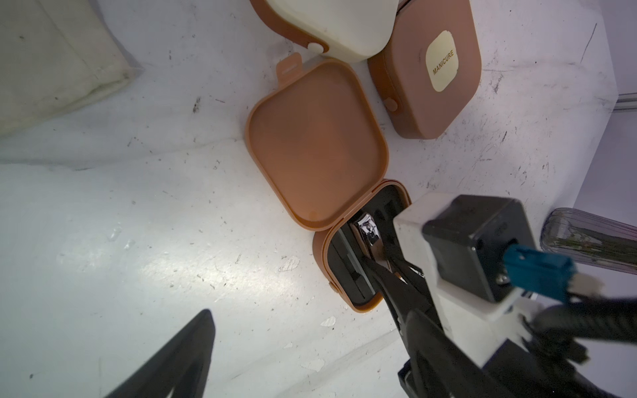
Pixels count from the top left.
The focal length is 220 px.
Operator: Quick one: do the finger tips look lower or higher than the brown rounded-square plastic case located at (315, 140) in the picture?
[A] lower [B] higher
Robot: [A]
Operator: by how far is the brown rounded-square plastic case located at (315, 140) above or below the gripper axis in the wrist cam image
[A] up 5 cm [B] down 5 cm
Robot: [A]
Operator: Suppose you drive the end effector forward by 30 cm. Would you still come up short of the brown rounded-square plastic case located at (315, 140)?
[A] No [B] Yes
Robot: [A]
